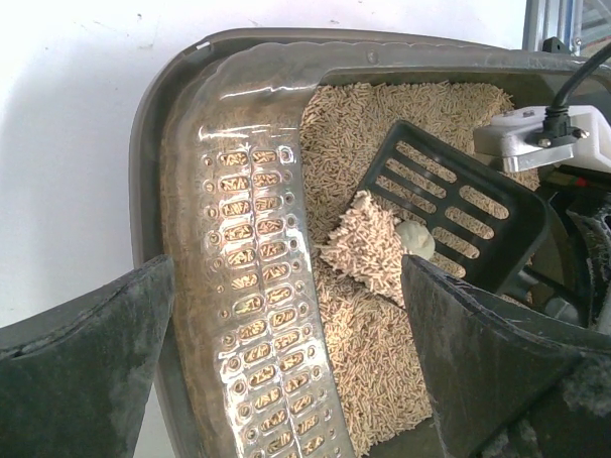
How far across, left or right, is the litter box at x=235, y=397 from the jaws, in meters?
left 0.020
